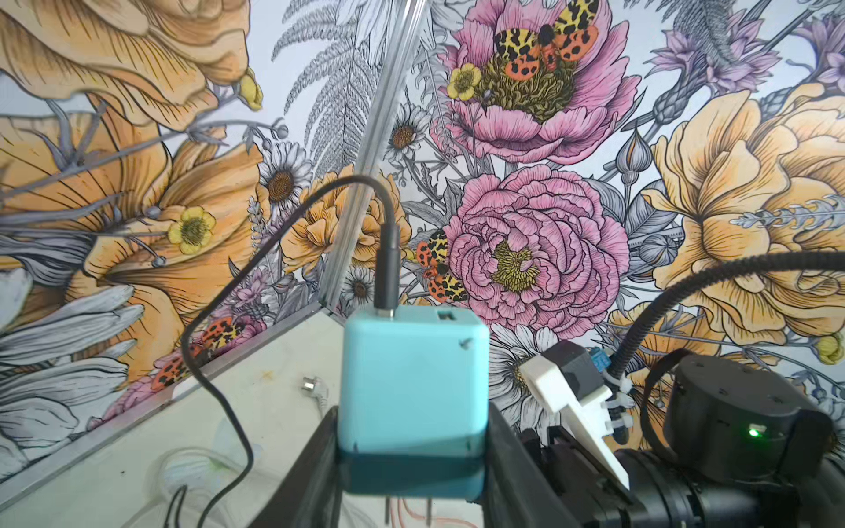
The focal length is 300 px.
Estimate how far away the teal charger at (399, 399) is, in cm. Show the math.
True size ≈ 3.9 cm
Edge pixels: (340, 396), (488, 404)
Size in pixels = √((488 − 340)² + (404 − 396)²) = 148 px
Distance from the camera = focal length × true size / size in pixels = 300 × 3.9 / 148 = 7.9 cm
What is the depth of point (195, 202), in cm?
37.7
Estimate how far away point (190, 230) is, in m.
0.390
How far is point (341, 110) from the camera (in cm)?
53.4
